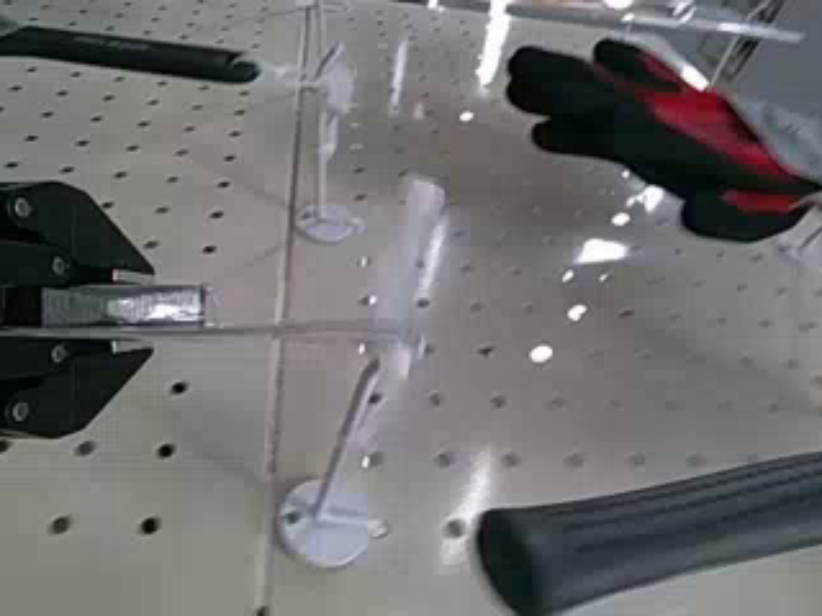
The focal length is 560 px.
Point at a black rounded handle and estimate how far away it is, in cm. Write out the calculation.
Location: (707, 527)
Edges: (695, 478), (711, 566)
Size in pixels = √((711 - 695)² + (566 - 478)²) = 89 px
True size ≈ 2.1 cm
Distance = focal length × true size / size in pixels = 560 × 2.1 / 89 = 13.2 cm
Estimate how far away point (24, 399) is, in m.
0.104
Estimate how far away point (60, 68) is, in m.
0.393
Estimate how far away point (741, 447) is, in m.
0.257
